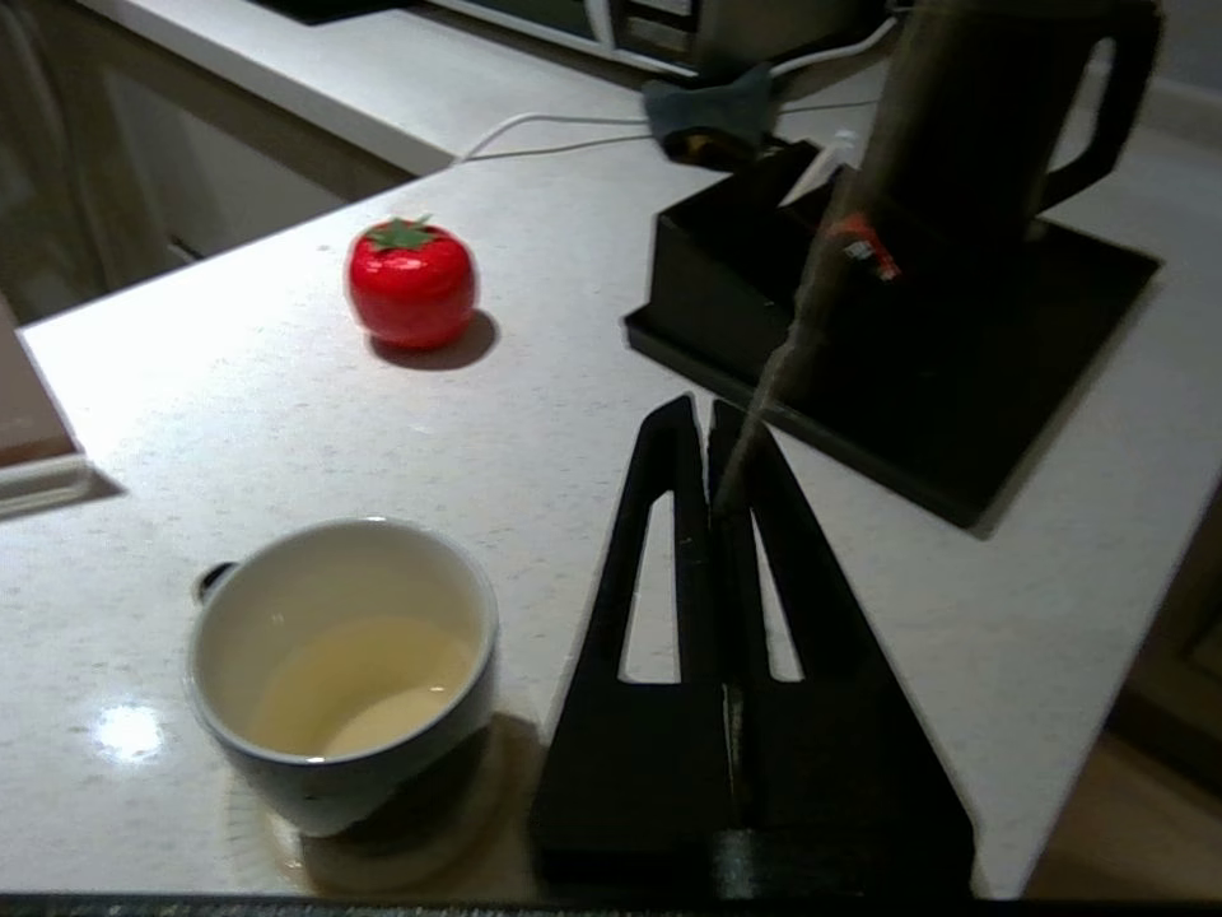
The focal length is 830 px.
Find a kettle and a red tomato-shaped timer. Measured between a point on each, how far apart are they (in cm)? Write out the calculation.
Kettle: pixel (1001, 115), depth ≈ 50.7 cm
Red tomato-shaped timer: pixel (413, 280), depth ≈ 46.8 cm
Gap across the image ≈ 36.9 cm
Depth gap = 50.7 - 46.8 = 3.9 cm
Distance = √(gap across the image² + depth gap²) = √(36.9² + 3.9²) = 37.1 cm
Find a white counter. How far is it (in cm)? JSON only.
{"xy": [237, 420], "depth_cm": 45.4}
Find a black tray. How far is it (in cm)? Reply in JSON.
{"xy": [962, 409], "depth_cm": 48.8}
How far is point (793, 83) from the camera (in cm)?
86.9
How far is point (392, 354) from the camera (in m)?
0.50
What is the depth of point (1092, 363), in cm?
54.1
